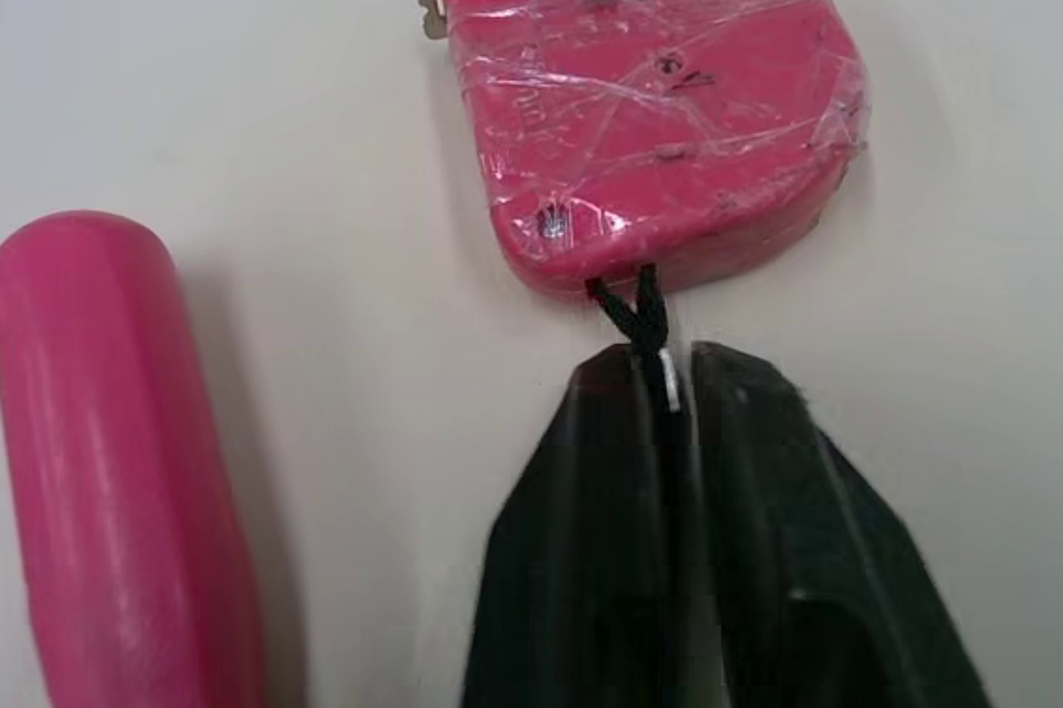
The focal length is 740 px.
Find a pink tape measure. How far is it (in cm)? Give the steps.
Pixel: (665, 79)
Edge pixels: (477, 149), (859, 58)
Size in the image = √((859 − 477)² + (149 − 58)²) = 393 px
Real size ≈ 5.5 cm
Distance = focal length × real size ÷ size in the image = 740 × 5.5 ÷ 393 = 10.4 cm
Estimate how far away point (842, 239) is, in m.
0.109
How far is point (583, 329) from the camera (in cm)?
10.6
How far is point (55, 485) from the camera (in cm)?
8.0
